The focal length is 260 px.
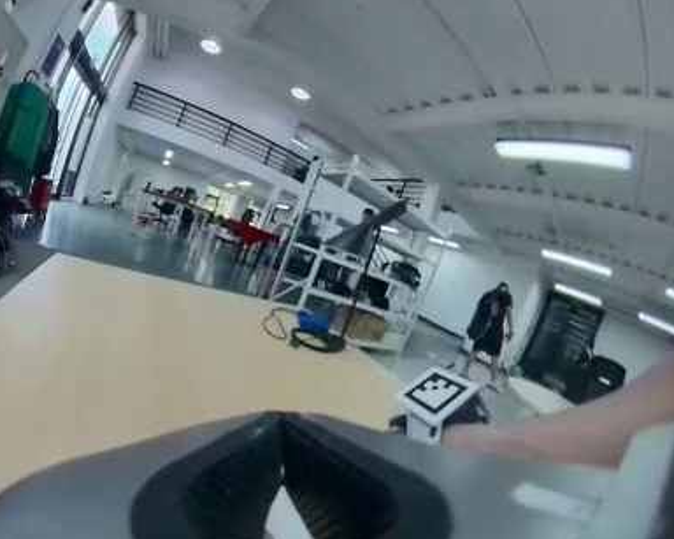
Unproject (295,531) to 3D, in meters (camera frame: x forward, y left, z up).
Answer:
(0.197, 0.027, -0.267)

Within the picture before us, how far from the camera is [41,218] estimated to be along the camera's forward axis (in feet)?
6.507

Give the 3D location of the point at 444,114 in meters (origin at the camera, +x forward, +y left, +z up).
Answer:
(2.373, -1.084, 1.475)

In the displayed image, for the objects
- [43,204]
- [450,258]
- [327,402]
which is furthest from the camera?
[450,258]

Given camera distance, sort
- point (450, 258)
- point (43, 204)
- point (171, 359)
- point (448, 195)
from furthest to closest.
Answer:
point (450, 258) → point (448, 195) → point (43, 204) → point (171, 359)

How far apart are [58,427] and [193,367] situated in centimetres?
25.4

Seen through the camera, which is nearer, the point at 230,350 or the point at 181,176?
the point at 230,350

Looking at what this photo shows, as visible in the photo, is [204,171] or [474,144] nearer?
[474,144]

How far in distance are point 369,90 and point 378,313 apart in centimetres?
244.0

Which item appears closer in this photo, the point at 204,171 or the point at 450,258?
the point at 204,171

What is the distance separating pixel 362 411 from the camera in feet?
1.670

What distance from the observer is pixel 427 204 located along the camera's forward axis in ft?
12.947

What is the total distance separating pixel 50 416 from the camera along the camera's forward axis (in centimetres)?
15.1

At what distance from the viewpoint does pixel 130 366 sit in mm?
316

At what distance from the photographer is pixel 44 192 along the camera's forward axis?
1880 millimetres

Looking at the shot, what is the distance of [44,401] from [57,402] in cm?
1.5

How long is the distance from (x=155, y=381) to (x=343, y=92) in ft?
9.981

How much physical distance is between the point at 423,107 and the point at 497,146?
85.1 cm

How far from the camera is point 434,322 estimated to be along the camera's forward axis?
252.85 inches

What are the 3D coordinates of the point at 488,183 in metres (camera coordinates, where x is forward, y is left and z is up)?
(3.637, -2.210, 1.229)

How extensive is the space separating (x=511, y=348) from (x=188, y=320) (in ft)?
22.402

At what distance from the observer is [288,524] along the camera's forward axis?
202 millimetres

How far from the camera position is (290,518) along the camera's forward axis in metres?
0.209
